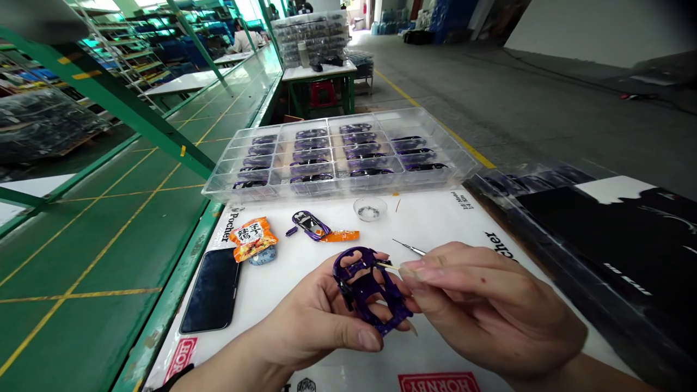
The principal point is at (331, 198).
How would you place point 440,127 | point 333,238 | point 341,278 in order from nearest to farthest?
point 341,278, point 333,238, point 440,127

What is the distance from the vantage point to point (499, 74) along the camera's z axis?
197.2cm

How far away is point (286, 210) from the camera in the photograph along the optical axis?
1.382ft

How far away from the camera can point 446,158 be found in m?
0.415

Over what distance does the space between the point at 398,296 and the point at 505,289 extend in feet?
0.282

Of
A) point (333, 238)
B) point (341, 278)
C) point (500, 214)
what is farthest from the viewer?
point (500, 214)

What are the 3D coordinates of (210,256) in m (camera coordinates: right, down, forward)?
(-0.250, 0.160, 0.354)

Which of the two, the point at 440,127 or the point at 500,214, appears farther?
the point at 500,214

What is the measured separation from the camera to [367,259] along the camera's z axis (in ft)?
0.517

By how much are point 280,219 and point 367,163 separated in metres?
0.271

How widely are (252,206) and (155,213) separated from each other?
0.290 metres

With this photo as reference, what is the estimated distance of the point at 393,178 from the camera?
381 millimetres

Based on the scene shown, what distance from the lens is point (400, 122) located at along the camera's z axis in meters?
0.580

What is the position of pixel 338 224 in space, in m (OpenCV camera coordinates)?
(0.016, 0.078, 0.374)

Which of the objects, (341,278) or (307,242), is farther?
(307,242)

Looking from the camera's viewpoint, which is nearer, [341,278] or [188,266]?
[341,278]

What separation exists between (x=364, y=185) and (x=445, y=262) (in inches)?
10.73

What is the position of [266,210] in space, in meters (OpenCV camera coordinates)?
(-0.162, 0.042, 0.428)

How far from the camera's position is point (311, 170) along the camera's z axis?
0.421 meters

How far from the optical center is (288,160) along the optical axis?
0.478 meters

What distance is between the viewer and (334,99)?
7.559 ft

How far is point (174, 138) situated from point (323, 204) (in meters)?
0.366

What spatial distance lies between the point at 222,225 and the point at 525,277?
0.486 meters
